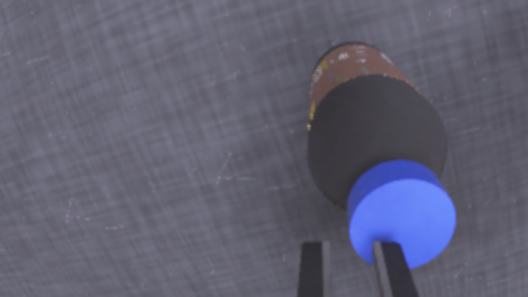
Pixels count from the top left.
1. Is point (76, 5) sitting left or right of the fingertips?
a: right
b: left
b
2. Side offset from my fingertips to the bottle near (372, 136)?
Right: 0.9 cm.
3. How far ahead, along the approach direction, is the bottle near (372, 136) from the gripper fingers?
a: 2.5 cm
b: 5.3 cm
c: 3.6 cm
c
